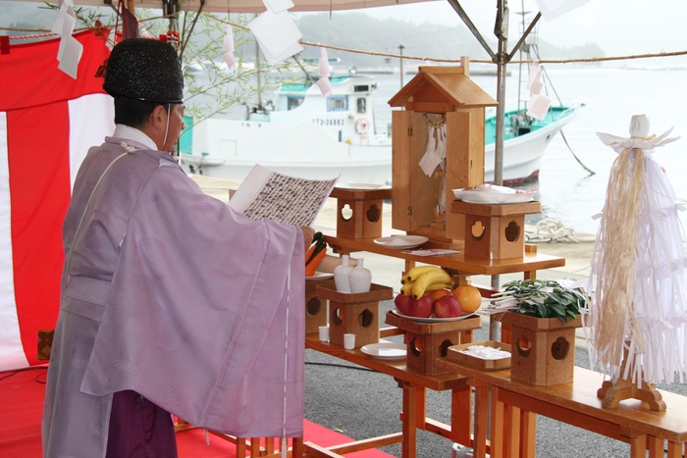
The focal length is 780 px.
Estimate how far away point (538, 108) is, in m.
3.381
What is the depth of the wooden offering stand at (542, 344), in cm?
215.6
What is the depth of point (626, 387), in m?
1.960
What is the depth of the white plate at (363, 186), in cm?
315.6
